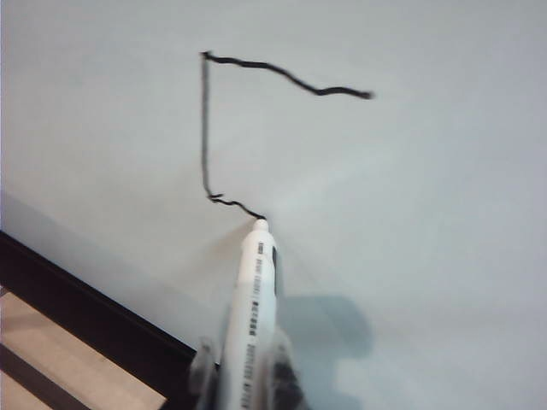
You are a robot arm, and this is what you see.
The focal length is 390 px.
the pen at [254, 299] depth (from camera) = 12 cm
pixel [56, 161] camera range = 25 cm
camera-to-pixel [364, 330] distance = 19 cm
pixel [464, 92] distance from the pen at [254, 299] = 9 cm
